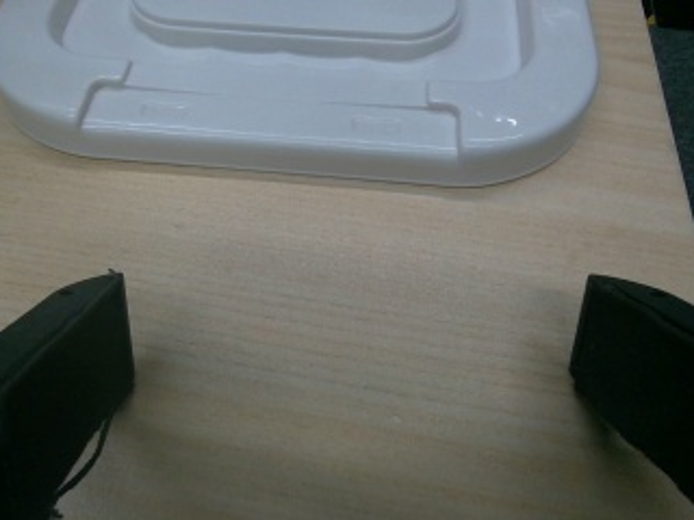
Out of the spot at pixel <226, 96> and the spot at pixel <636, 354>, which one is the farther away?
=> the spot at pixel <226, 96>
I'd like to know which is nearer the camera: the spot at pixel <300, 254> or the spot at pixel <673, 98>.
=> the spot at pixel <300, 254>
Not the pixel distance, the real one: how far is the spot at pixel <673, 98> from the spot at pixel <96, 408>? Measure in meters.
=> ~1.257 m
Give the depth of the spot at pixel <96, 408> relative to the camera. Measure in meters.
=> ~0.068 m
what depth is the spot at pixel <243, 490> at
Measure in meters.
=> ~0.088 m
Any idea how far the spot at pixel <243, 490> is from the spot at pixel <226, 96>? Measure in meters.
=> ~0.092 m
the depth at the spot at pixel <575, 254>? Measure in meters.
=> ~0.117 m
